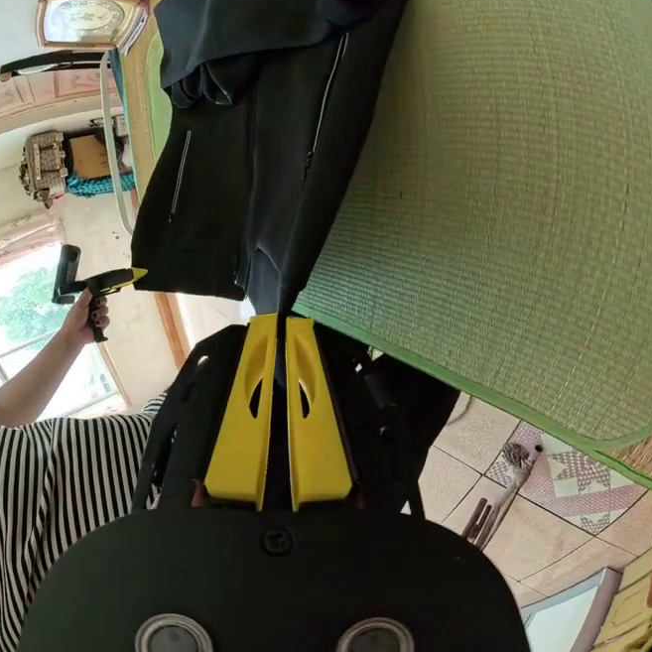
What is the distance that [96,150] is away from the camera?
1510 millimetres

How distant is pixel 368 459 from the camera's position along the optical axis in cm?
6.8

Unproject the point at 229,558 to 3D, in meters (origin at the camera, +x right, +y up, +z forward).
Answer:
(-0.016, -0.043, 0.039)

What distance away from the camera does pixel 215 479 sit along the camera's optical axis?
57 mm

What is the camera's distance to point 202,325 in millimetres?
2672

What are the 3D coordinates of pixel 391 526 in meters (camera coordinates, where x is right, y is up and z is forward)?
(0.015, -0.041, 0.049)

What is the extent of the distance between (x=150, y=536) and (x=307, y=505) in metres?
0.036

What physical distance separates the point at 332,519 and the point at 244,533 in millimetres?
18

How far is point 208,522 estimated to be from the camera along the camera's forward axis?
0.142ft

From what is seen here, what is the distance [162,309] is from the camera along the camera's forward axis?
3.081m

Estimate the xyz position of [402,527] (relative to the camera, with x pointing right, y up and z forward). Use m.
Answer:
(0.018, -0.041, 0.049)

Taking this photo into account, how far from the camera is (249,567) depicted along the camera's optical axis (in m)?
0.038

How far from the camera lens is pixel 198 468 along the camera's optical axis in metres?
0.058

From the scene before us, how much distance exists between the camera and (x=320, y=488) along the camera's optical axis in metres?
0.061
